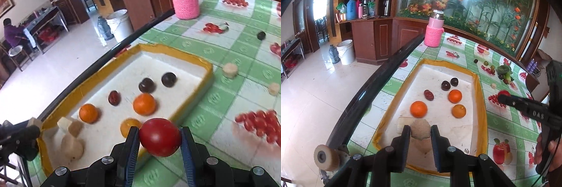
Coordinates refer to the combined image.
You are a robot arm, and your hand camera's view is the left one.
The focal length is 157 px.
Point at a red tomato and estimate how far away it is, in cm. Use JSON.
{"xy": [160, 137], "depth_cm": 10.3}
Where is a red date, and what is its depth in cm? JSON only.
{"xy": [114, 96], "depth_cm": 27.1}
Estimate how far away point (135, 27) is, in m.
1.768
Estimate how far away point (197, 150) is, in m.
0.088
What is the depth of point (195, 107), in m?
0.237
